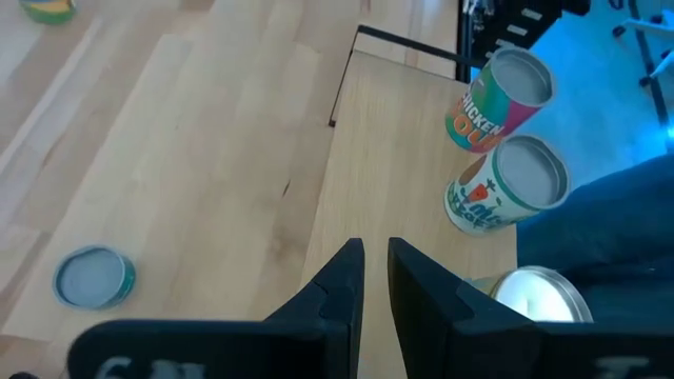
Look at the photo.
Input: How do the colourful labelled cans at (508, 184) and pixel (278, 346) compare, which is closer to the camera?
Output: pixel (278, 346)
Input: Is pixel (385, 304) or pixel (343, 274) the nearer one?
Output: pixel (343, 274)
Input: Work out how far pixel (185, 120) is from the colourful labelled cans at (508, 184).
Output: about 40.8 cm
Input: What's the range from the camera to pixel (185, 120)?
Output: about 46.4 cm
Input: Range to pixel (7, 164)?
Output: about 39.8 cm
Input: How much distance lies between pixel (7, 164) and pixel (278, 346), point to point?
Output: about 53.0 cm
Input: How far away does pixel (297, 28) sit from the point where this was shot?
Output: about 56.5 cm
